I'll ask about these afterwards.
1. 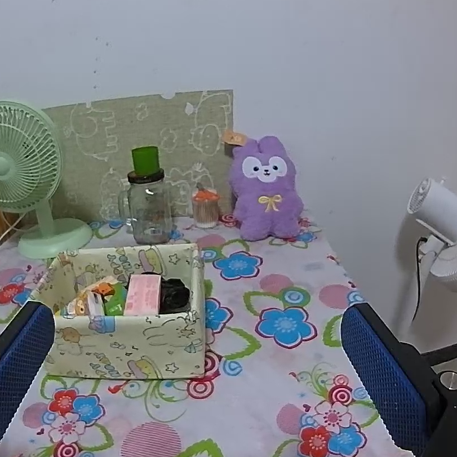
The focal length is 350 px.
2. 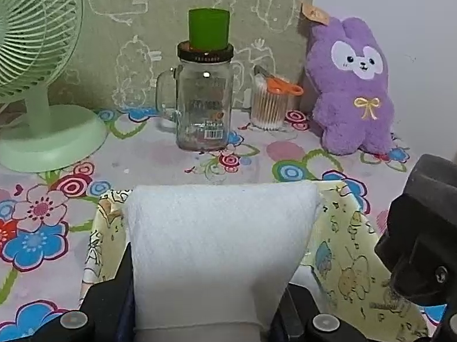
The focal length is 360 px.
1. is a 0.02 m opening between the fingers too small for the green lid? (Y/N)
Y
